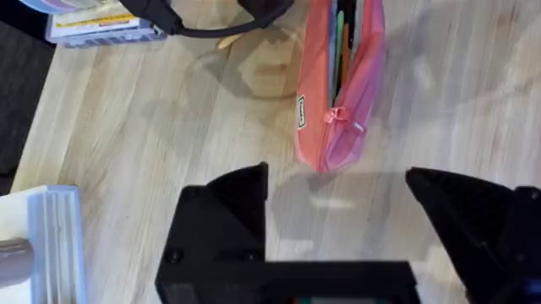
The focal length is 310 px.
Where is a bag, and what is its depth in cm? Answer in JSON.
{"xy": [331, 127], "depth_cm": 30.5}
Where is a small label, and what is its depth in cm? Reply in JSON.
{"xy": [301, 118], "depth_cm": 34.8}
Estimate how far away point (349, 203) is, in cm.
36.8
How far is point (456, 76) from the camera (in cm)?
36.0
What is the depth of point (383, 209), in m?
0.358
